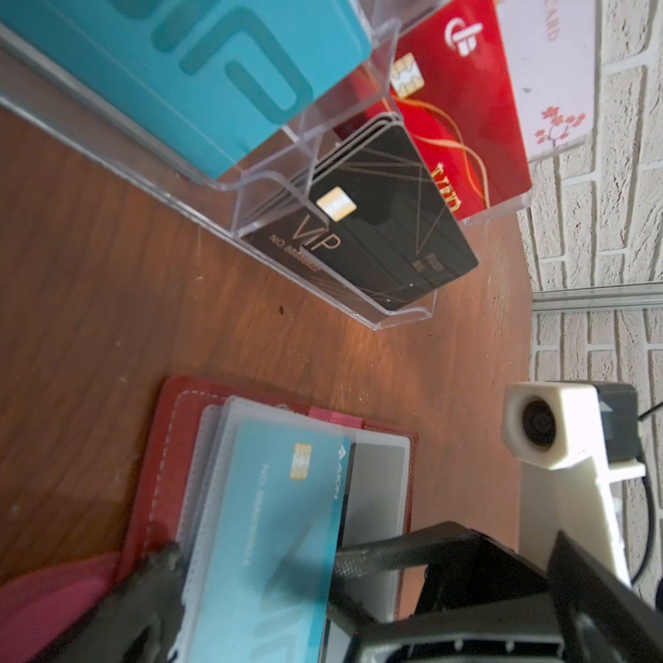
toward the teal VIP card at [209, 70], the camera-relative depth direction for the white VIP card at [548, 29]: closer
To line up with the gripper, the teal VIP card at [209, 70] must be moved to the right in this image.
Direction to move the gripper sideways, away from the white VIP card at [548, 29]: left.
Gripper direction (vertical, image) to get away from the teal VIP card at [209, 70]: down.
